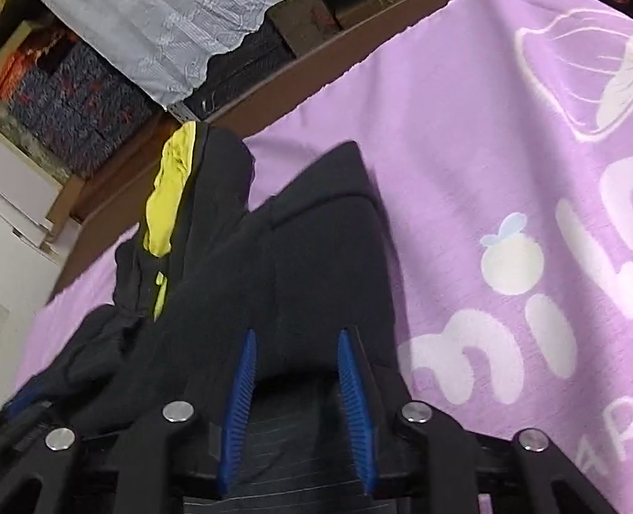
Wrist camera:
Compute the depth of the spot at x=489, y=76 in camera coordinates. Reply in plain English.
I'd estimate 0.239 m.

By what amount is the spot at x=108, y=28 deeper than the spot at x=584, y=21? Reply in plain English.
Around 0.615 m deeper.

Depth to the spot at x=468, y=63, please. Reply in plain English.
0.263 m from the camera.

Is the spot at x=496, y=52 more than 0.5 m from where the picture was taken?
No

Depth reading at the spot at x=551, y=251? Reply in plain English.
0.150 m.

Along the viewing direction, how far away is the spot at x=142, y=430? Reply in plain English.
That's 0.070 m.

